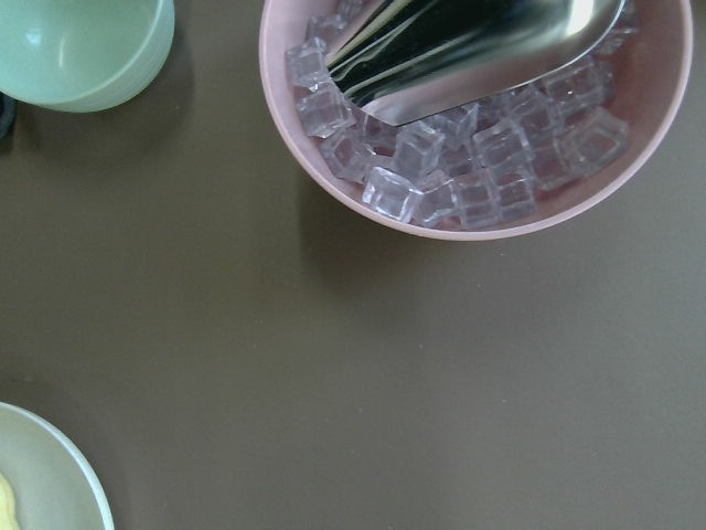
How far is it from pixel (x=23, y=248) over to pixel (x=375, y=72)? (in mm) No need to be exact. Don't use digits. Two hundred seventy-seven millimetres.
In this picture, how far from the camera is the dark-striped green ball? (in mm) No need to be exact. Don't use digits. Not found.
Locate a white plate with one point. (x=49, y=476)
